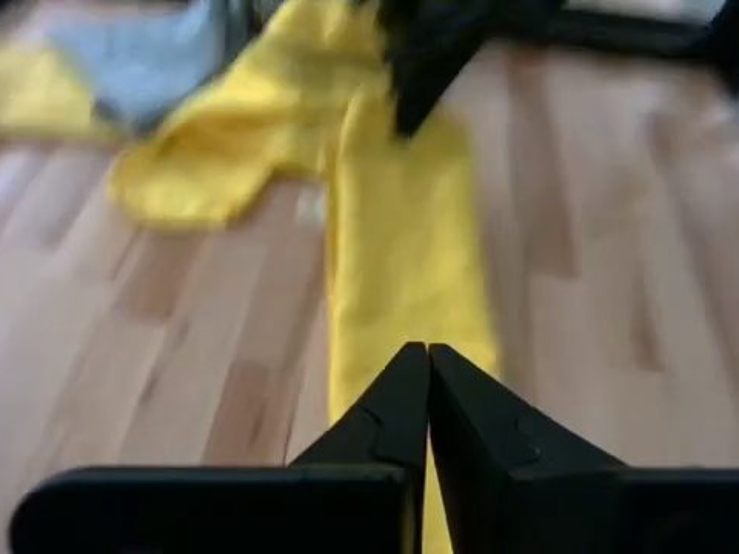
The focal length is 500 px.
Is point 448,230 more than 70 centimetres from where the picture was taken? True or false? false
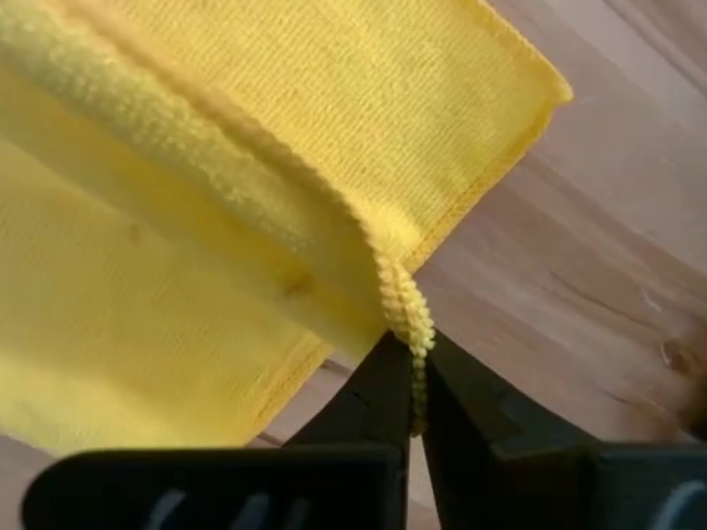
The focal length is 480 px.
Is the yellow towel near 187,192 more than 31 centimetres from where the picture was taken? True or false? false
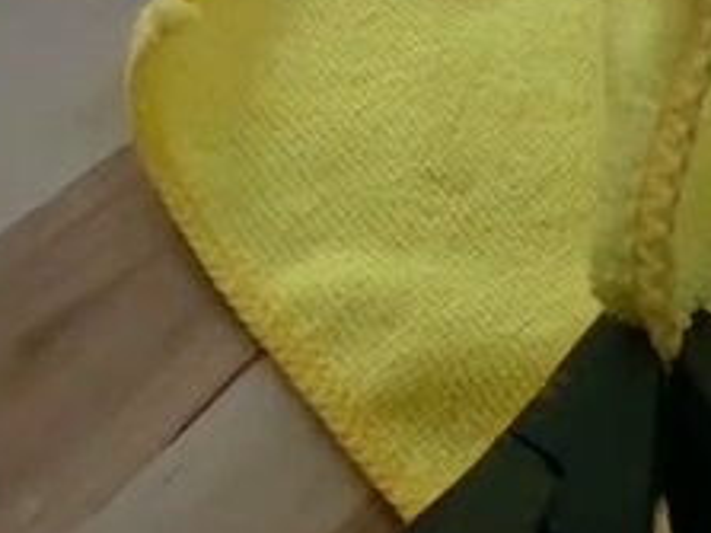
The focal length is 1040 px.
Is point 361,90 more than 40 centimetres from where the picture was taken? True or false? false
